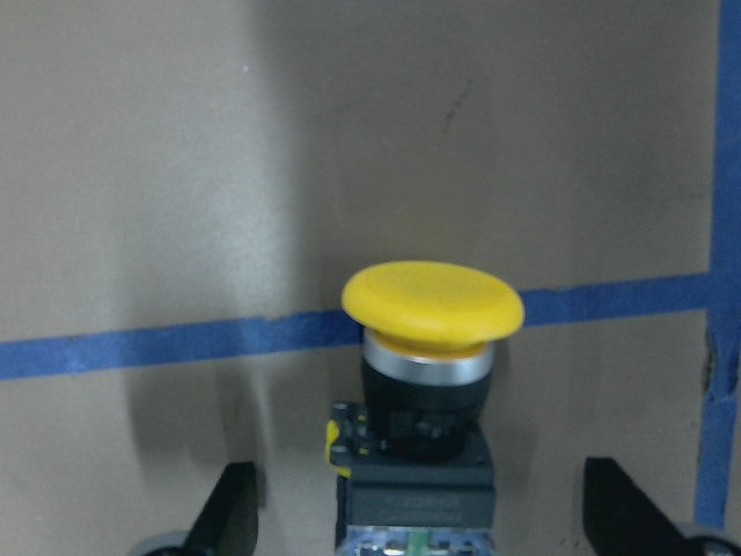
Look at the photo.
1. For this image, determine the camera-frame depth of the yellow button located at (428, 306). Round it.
The camera is separated from the yellow button located at (428, 306) by 4 in.
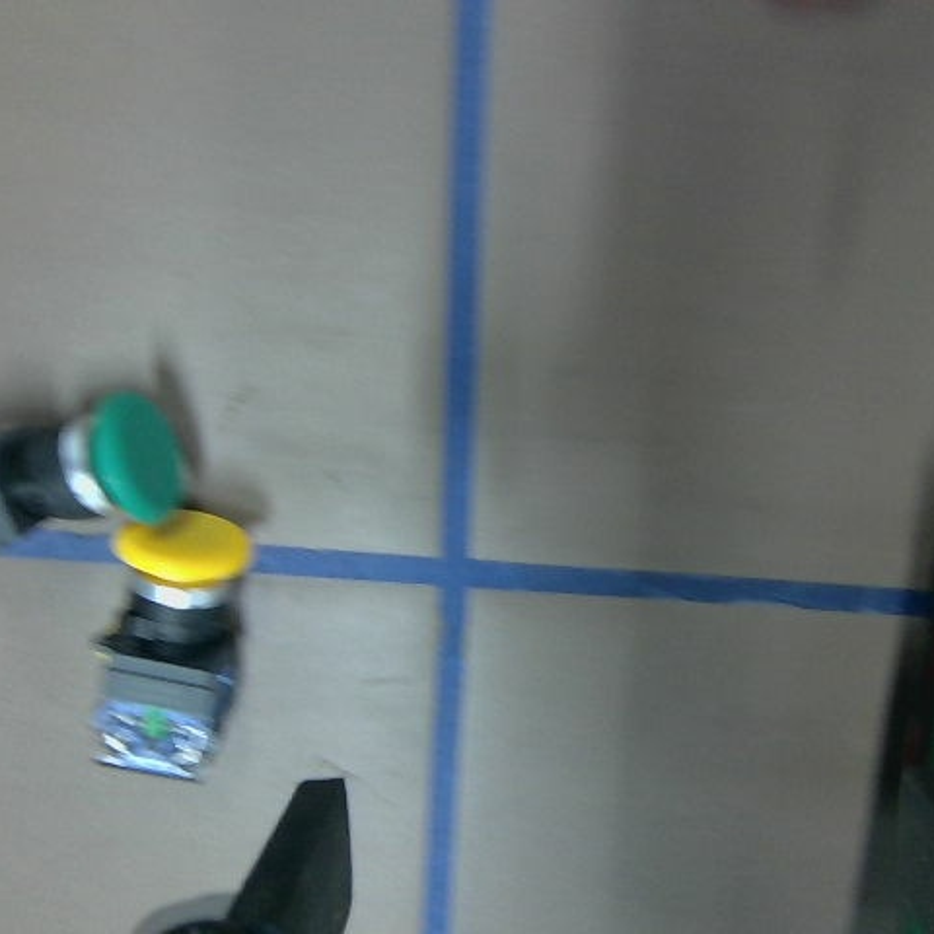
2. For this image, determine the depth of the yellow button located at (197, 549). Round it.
The camera is separated from the yellow button located at (197, 549) by 11 in.
